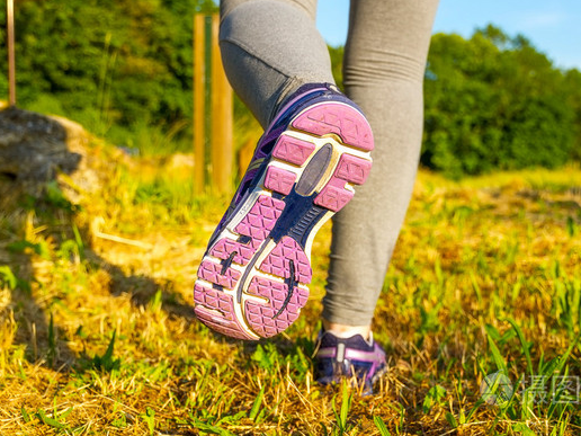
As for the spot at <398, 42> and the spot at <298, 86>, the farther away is the spot at <398, 42>.
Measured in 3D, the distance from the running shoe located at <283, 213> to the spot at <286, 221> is 9mm.
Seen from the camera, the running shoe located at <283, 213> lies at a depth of 829mm.
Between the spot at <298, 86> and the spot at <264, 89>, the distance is 45mm.
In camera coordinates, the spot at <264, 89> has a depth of 855mm.
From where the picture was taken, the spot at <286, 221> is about 834mm away.
